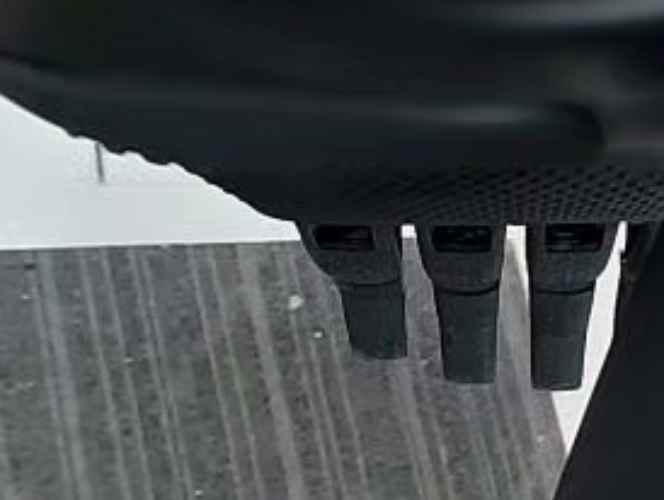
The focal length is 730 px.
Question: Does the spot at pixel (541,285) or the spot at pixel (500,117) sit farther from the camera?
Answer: spot at pixel (541,285)

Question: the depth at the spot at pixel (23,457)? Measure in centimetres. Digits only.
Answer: 55.9

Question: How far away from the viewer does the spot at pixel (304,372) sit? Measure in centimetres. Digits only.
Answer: 61.6

